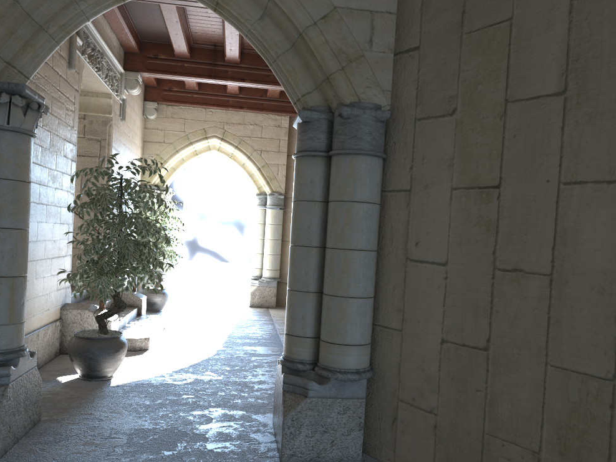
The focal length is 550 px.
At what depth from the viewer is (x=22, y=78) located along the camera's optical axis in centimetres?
271

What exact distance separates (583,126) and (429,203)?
29.5 inches

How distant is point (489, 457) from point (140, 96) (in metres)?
6.98

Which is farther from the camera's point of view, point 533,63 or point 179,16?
point 179,16

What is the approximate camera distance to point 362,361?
8.81ft

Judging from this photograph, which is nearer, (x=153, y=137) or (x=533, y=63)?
(x=533, y=63)

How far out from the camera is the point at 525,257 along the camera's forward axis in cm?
215

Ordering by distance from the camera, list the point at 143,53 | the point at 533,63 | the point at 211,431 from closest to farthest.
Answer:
the point at 533,63
the point at 211,431
the point at 143,53

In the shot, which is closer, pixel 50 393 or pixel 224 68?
pixel 50 393

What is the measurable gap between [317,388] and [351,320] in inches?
14.4

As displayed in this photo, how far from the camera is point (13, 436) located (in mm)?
2637

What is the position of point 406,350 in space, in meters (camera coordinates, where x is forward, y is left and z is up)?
(2.62, -0.47, -0.57)

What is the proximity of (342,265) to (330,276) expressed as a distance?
91 millimetres

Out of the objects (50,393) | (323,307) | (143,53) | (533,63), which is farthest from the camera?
(143,53)

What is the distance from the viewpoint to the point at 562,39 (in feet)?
6.86

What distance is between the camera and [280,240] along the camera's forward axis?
849 cm

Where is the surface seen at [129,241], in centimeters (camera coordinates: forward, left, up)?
(380, 122, -7)

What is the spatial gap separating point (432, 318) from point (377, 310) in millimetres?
365

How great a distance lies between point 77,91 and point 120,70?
5.36 ft

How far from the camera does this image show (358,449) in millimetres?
2663

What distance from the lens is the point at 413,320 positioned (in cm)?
260

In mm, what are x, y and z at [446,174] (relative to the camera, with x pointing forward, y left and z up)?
(2497, -624, 254)

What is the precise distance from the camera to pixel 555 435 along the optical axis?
1.99 m
